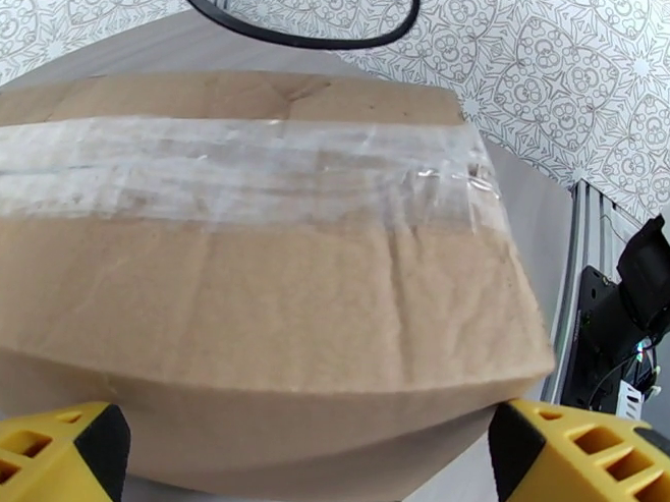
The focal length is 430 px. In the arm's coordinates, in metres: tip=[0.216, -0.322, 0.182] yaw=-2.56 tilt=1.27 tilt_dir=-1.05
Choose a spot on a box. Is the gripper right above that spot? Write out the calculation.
Box: pixel (219, 310)
Spot straight below the gripper: (301, 448)
Offset right in the picture: about -0.023 m
Offset up in the picture: about 0.025 m
Picture right, in the arm's axes = (cos(yaw), sin(yaw)) = (cos(-2.56), sin(-2.56)) = (-0.836, -0.549)
Picture up, in the arm's axes = (-sin(yaw), cos(yaw)) = (0.549, -0.836)
Move = offset right * picture right + offset up * picture up = -0.023 * (-0.836, -0.549) + 0.025 * (0.549, -0.836) = (0.033, -0.008) m
Target = tip + move = (0.216, -0.322) + (0.033, -0.008) = (0.249, -0.330) m
Distance to move = sqrt(0.033^2 + (-0.008)^2) = 0.034 m
Lined up (within 0.02 m)? 0.034 >= 0.02, so no
